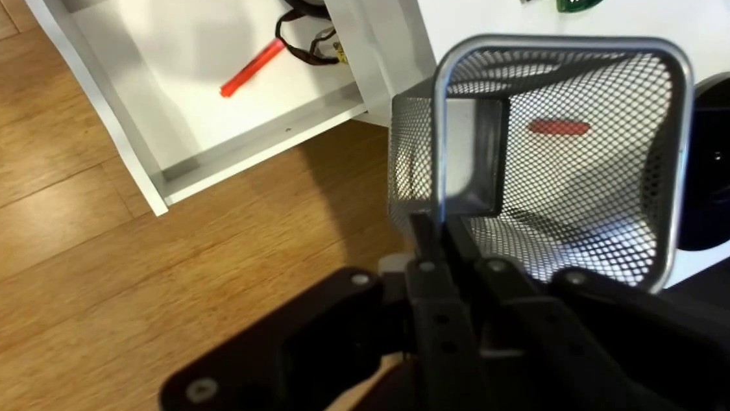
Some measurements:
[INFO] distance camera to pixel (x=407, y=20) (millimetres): 417
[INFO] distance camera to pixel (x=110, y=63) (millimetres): 653
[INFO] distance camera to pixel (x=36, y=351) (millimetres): 1033
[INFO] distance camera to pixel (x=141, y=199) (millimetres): 1031
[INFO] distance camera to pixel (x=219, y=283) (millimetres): 1144
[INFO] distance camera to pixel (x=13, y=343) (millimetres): 1013
